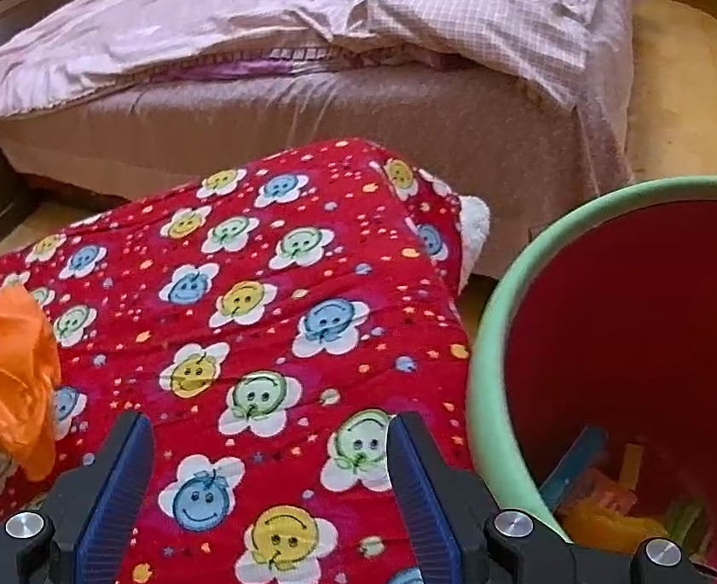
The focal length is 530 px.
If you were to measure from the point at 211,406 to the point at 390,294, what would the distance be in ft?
0.341

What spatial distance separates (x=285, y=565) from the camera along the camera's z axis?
178 mm

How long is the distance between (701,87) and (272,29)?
1.504 meters

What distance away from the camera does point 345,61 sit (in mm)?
787

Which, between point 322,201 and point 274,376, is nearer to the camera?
point 274,376

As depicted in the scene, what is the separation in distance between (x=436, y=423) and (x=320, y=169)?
0.227m

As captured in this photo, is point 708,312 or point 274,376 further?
point 708,312

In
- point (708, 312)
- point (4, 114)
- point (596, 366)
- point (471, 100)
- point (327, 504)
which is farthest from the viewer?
point (4, 114)

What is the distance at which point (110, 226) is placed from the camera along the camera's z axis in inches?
15.14

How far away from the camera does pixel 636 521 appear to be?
31.8 centimetres

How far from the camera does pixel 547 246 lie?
0.813 feet

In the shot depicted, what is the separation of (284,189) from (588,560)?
0.325 metres

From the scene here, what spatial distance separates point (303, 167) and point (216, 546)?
277 mm

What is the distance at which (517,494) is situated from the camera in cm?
16.3

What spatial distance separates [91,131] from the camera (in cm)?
118.6

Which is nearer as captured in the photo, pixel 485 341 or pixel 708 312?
pixel 485 341

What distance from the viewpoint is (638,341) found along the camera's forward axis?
30.5 centimetres

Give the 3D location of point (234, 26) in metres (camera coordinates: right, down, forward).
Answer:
(-0.228, -0.525, 0.927)

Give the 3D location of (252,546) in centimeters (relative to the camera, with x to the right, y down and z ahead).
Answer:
(-3.8, 10.0, 18.6)

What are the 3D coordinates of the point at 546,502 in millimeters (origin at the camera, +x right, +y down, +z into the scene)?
(135, 144, 332)

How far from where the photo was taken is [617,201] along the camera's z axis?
0.258m

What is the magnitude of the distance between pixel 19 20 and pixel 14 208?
33.39 inches

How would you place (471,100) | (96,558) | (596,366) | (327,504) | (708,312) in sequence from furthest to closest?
(471,100) > (596,366) > (708,312) > (327,504) > (96,558)
